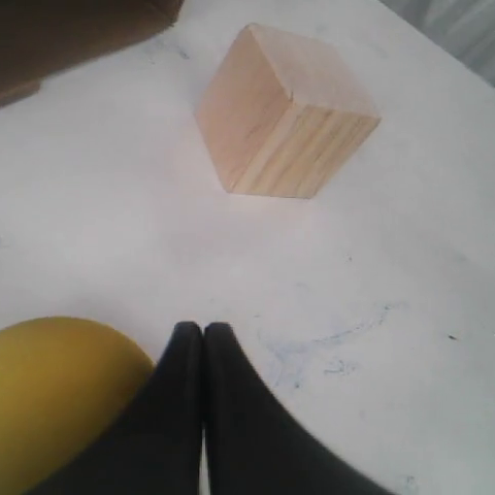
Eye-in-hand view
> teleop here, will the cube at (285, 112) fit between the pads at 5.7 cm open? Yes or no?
No
